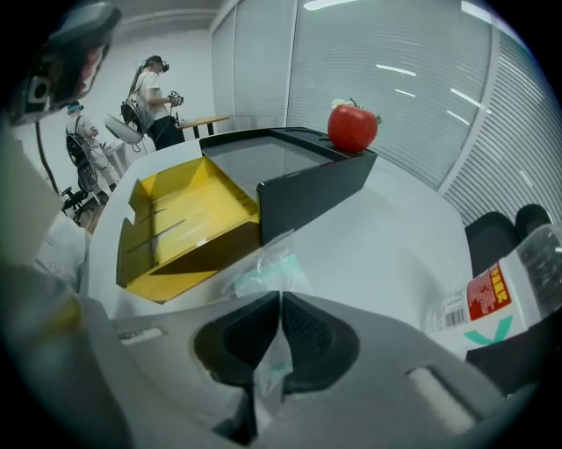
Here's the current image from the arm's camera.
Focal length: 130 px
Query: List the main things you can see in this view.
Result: Gripper, white table, yellow and black box, red apple-like object, clear packet, labelled container, people, blinds
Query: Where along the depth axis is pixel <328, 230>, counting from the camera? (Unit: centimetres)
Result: 16.7 centimeters
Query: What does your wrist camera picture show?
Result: My gripper is over a white table with a clear plastic packet, a yellow and black box, a red apple-like object and a labelled container, while two people wearing headsets stand in the background.
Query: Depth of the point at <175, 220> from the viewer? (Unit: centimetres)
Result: 15.5 centimeters
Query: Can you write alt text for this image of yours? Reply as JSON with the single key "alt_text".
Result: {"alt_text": "Fisheye view from a gripper over a white table holding an open yellow and black box, a red apple-like object and a clear plastic packet, with people in headsets behind."}
